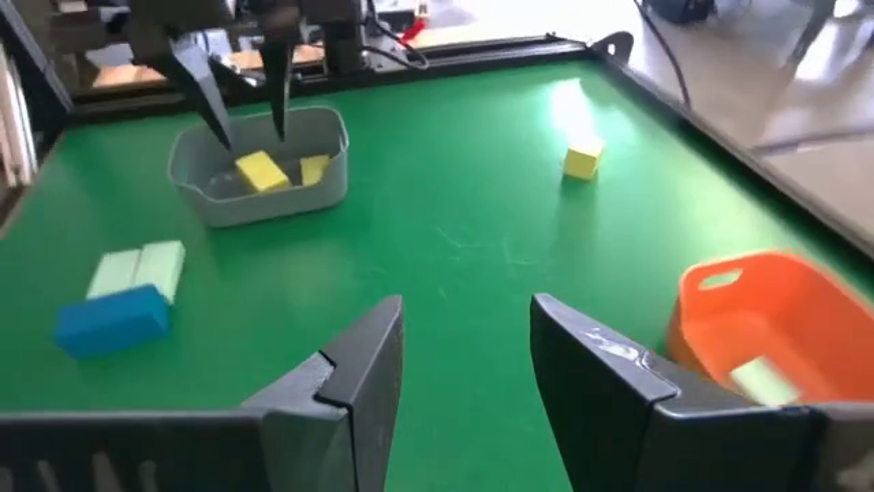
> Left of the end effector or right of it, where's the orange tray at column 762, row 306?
right
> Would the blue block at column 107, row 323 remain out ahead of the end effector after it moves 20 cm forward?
no
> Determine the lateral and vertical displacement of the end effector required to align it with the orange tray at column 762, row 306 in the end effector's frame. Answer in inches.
right by 8.8 in, down by 3.8 in
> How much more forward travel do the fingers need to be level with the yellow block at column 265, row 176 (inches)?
~12.3 in
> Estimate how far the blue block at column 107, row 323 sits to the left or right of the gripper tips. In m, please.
left by 0.232 m
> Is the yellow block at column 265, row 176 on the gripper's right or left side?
left
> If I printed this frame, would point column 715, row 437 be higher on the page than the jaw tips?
no
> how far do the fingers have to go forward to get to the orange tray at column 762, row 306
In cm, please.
~18.5 cm
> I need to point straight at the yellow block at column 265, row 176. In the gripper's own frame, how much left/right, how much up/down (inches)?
left by 6.6 in, down by 1.2 in
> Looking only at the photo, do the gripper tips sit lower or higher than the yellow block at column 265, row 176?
lower
